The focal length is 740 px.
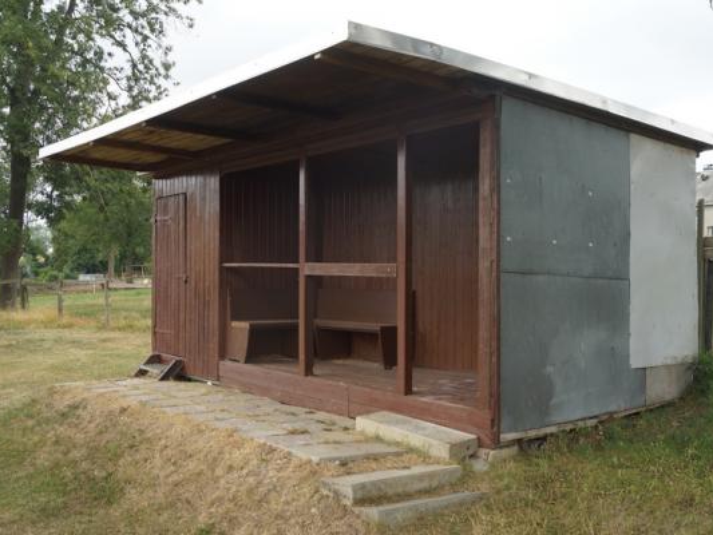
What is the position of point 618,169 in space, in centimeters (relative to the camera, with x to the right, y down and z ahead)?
(205, -77, 579)

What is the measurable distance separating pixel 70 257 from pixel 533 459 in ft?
177

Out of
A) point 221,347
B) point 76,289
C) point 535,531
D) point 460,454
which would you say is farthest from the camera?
point 76,289

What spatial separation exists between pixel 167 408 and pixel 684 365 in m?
4.53

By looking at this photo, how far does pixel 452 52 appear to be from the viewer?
424 cm

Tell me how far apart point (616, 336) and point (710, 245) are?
1.87 m

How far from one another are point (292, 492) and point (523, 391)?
1692 mm

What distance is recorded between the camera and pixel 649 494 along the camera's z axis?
422cm

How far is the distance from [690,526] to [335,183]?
5458 mm

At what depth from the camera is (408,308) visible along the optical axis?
519 centimetres

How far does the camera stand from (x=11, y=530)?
4604 mm

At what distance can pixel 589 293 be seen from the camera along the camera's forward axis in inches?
215

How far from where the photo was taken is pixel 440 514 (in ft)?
13.1

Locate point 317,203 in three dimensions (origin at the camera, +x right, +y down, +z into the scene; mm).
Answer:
(-450, -736, 8527)

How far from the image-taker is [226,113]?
5.98 meters

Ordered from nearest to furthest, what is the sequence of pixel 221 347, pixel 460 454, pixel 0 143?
pixel 460 454
pixel 221 347
pixel 0 143

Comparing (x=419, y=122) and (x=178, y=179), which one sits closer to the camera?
(x=419, y=122)

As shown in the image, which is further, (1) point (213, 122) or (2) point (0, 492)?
(1) point (213, 122)

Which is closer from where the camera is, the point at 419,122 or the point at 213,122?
the point at 419,122

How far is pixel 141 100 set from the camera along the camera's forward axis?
2105 cm

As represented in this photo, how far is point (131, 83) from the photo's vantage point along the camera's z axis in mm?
21081

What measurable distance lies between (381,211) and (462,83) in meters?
3.34

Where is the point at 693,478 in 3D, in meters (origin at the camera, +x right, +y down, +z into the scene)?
(2.04, 1.27, 4.48)
